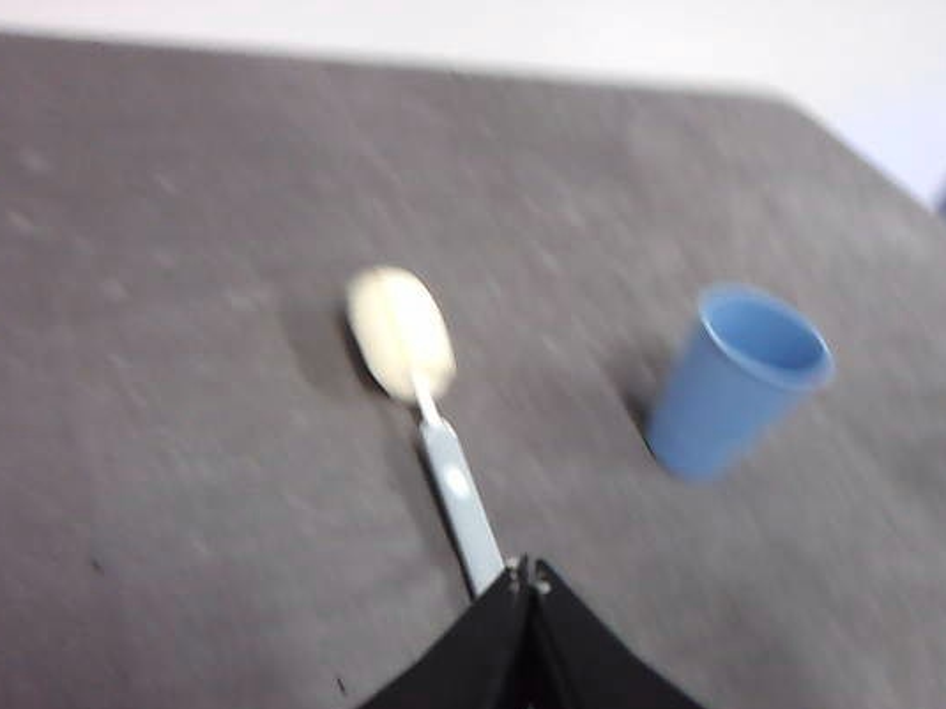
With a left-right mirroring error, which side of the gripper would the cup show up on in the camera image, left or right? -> left
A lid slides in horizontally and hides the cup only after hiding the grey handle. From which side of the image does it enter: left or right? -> left
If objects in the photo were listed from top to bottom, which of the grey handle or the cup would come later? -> the grey handle
